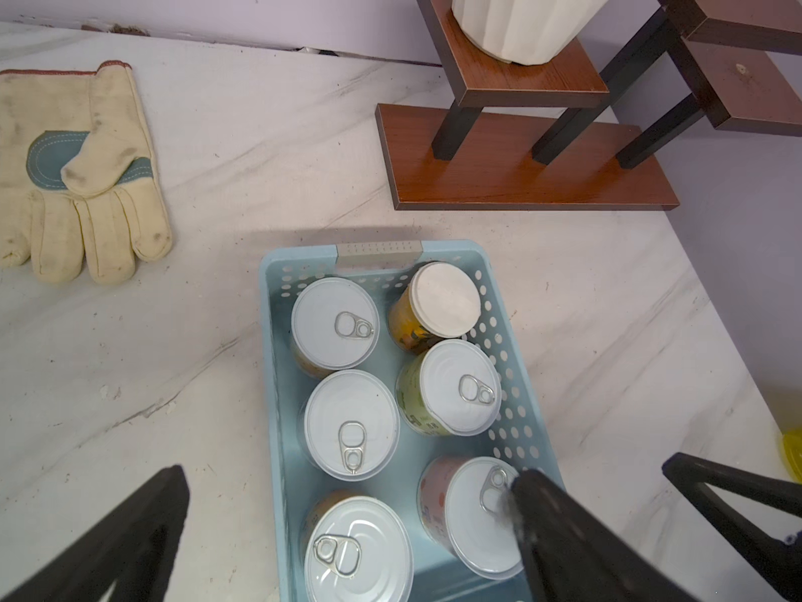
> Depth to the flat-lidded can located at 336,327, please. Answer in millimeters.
It's roughly 283mm from the lens.
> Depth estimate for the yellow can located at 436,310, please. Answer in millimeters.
Estimated at 293mm.
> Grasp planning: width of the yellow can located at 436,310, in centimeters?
I'd put it at 6.2cm.
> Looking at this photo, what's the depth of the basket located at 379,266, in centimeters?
31.1cm, roughly.
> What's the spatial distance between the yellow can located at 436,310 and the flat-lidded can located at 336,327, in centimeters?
I'd say 8.8cm.
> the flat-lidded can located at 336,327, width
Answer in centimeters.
roughly 7.6cm
